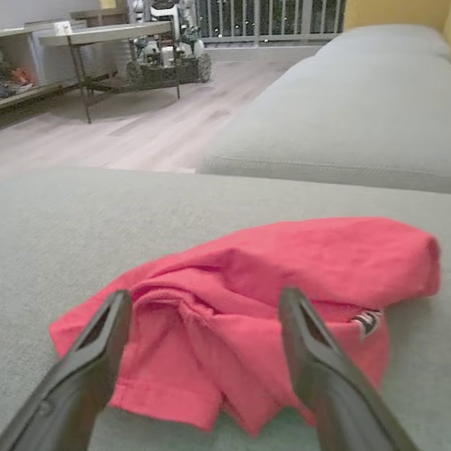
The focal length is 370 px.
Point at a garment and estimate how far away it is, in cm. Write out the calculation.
Position in the image: (258, 297)
Edge pixels: (232, 233), (271, 419)
Span in the image = sqrt((271 - 232)^2 + (419 - 233)^2) = 190 px
Physical span ≈ 10.0 cm
Distance from the camera = focal length * physical span / span in the image = 370 * 10.0 / 190 = 19.5 cm
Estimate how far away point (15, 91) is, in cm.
217.2
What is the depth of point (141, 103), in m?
2.33
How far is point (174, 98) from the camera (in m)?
2.35
